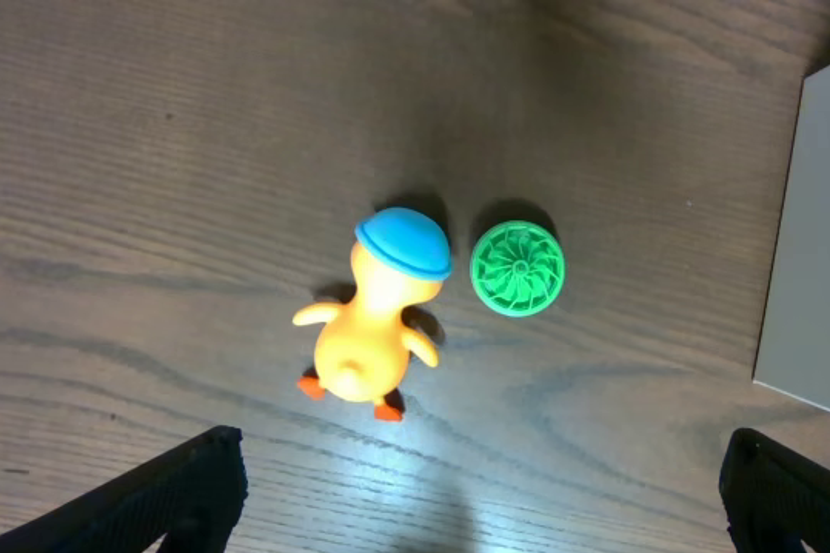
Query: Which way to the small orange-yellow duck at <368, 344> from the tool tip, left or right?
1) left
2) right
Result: 1
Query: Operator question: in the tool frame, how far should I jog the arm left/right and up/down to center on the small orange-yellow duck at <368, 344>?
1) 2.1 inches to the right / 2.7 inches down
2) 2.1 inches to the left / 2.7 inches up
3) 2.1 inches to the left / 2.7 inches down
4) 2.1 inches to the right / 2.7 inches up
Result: 3
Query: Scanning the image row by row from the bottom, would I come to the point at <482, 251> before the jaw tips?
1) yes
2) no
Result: 2
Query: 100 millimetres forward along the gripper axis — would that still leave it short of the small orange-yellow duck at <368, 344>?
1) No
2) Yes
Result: 2
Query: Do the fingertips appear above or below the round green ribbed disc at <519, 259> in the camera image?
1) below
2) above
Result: 1
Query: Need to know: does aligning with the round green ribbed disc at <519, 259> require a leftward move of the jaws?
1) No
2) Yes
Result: 1
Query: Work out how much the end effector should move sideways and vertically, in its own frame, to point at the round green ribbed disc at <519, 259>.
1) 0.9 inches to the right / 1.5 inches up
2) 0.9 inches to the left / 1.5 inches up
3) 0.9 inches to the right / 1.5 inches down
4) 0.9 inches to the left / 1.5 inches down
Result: 3
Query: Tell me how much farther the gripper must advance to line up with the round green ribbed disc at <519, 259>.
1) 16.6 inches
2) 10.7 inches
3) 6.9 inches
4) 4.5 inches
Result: 3
